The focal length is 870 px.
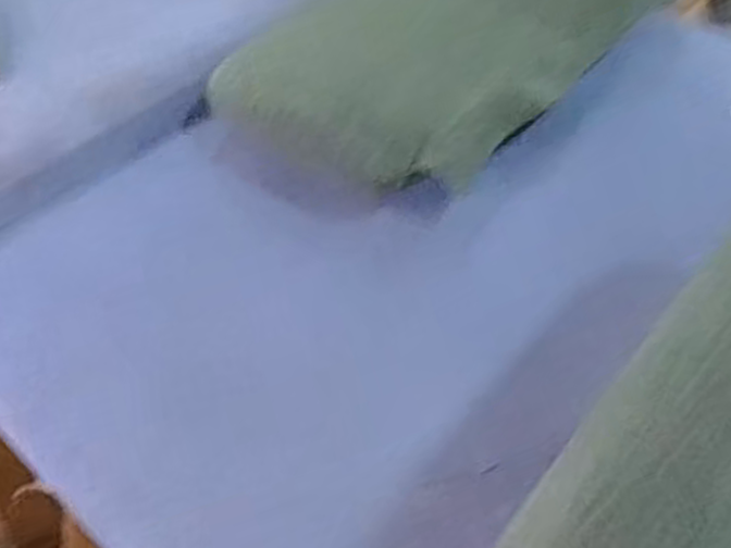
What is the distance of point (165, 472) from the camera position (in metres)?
0.50

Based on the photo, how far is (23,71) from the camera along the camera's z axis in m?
0.68

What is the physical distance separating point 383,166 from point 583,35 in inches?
10.89

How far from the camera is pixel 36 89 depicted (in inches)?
26.34

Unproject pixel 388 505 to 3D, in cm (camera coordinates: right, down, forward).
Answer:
(1.2, 12.7, 49.1)

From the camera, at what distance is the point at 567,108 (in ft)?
2.39

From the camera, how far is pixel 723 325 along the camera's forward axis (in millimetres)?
299

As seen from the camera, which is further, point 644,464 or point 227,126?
point 227,126

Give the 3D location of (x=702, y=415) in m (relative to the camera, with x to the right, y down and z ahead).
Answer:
(0.104, 0.044, 0.277)

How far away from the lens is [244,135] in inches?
25.22

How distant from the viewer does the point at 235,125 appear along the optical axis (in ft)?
2.13

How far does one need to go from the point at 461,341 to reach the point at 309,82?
21.9 cm

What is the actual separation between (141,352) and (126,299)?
43mm

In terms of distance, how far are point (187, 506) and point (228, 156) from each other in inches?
10.35

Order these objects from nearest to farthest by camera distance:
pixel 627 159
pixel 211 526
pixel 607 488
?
pixel 607 488 < pixel 211 526 < pixel 627 159

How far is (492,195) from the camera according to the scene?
65.0 centimetres

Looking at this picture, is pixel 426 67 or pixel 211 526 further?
pixel 426 67

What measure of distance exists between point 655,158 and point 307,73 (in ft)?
1.02

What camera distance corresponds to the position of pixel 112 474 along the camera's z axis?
0.50m

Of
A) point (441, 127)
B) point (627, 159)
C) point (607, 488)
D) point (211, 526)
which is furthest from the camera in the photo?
point (627, 159)

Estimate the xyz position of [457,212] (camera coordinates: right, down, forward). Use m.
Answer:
(0.066, -0.045, 0.629)

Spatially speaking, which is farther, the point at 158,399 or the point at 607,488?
the point at 158,399

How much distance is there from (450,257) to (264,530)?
230 millimetres
